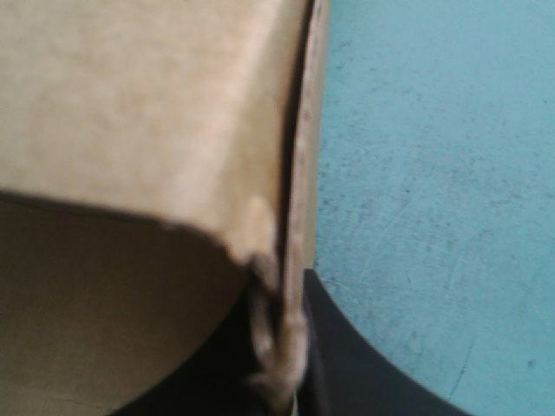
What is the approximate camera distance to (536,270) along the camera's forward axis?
255 millimetres

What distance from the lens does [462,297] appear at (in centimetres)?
25.0

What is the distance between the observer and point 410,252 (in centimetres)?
26.1

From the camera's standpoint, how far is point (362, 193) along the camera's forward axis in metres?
0.276

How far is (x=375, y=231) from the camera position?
0.267 meters

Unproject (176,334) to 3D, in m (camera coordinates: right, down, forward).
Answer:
(-0.049, 0.071, 0.209)

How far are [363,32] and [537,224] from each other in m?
0.180

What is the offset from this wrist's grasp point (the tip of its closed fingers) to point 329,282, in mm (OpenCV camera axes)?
(30, 24, 133)

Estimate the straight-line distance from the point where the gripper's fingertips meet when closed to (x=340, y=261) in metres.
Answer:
0.143

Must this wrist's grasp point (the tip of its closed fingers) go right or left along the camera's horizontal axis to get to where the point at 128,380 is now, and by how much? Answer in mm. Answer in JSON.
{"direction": "left", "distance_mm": 74}

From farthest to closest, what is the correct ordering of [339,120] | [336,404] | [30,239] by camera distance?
[339,120]
[30,239]
[336,404]

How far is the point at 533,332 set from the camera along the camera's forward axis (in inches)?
9.53

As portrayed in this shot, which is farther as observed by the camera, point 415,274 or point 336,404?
point 415,274

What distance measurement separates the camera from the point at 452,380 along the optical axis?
0.234 m

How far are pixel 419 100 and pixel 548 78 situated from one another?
0.309ft

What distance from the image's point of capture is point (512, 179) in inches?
10.89

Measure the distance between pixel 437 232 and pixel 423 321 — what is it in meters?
0.054

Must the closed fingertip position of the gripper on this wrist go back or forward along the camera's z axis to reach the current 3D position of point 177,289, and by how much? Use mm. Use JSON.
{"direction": "forward", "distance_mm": 87}

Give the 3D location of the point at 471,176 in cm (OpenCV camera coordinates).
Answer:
(12.6, -0.7, 27.8)

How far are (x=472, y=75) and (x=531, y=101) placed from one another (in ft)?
0.140

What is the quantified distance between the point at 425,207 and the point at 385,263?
4.5 centimetres

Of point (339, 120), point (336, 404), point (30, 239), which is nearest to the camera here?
point (336, 404)

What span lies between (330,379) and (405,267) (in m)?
0.201

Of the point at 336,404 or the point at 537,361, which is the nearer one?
the point at 336,404

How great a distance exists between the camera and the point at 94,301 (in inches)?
8.39

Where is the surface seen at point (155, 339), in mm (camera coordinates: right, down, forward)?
(-59, 74, 210)
